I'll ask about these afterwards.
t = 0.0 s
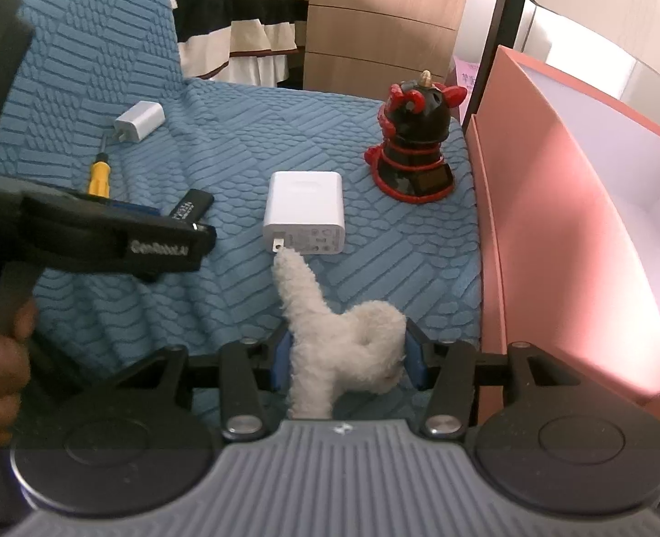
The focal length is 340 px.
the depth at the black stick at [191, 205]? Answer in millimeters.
237 mm
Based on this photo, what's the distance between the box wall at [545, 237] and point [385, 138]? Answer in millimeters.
158 mm
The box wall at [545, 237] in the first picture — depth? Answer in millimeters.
140 mm
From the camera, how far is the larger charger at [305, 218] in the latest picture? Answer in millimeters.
206 mm
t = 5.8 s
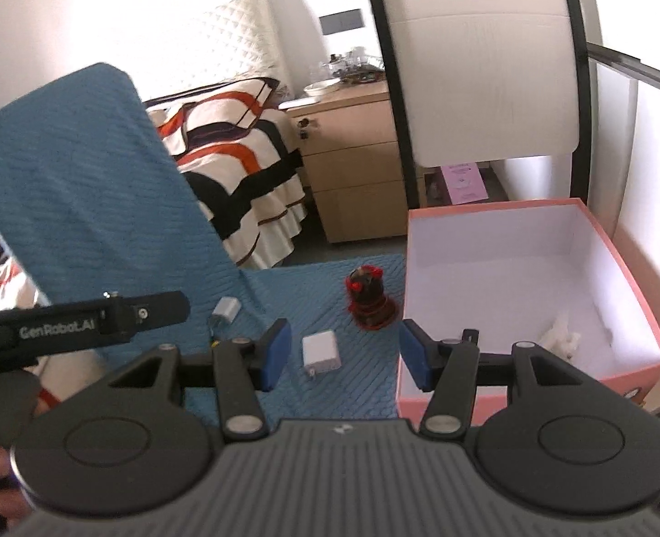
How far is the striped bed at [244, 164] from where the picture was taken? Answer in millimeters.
913 mm
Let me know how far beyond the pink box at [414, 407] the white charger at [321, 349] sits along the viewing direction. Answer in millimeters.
196 mm
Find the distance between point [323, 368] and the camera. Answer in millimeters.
481 mm
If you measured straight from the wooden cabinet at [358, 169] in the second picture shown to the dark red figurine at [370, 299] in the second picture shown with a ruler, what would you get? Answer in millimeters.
734 mm
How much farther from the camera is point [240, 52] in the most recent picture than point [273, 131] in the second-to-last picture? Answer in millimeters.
835 mm
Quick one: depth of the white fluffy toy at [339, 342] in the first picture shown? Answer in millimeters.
133 mm
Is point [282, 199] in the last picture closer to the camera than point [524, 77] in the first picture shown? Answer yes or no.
No
